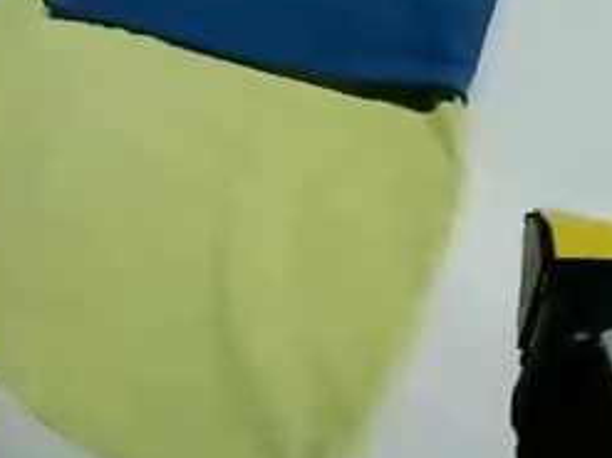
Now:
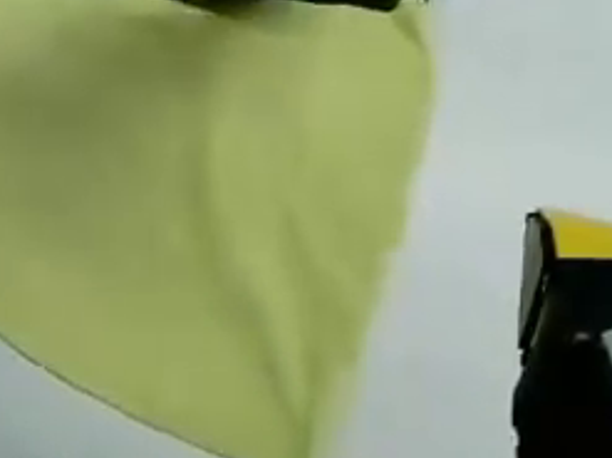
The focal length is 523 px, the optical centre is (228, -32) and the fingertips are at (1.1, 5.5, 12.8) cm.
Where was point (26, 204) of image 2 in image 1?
[36, 257]
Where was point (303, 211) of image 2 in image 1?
[317, 302]
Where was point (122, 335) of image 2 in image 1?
[127, 400]
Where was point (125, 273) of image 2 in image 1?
[133, 340]
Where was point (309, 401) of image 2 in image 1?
out of view
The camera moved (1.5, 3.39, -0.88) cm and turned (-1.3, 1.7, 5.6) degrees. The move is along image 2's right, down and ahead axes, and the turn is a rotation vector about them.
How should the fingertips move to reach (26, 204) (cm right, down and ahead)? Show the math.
In image 1: (36, 257)
Lens distortion: too large to triangulate
Estimated depth: about 23.1 cm
Right of the camera: about -10.2 cm
Down from the camera: about 11.9 cm
From the fingertips = (right, down, depth) - fingertips = (-10.2, 11.9, 23.1) - (1.1, 5.5, 12.8) = (-11.3, 6.4, 10.3) cm
Between the fingers? no
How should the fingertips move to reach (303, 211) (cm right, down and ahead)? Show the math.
In image 1: (317, 302)
Lens distortion: too large to triangulate
Estimated depth: about 20.5 cm
Right of the camera: about 3.2 cm
Down from the camera: about 10.4 cm
From the fingertips = (right, down, depth) - fingertips = (3.2, 10.4, 20.5) - (1.1, 5.5, 12.8) = (2.1, 4.9, 7.7) cm
Between the fingers? no
